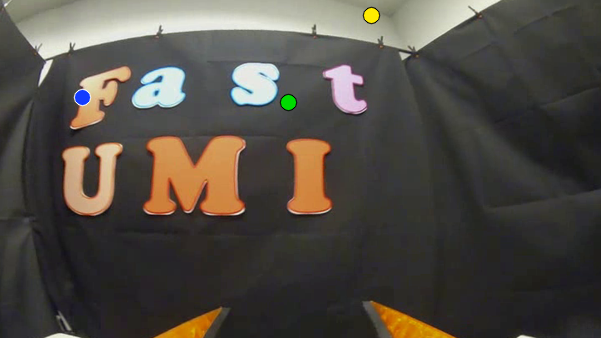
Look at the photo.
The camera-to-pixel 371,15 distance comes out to 229.8 centimeters.
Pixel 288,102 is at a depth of 121.3 centimeters.
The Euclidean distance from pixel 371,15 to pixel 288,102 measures 198.3 centimeters.
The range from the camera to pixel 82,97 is 101.5 centimeters.
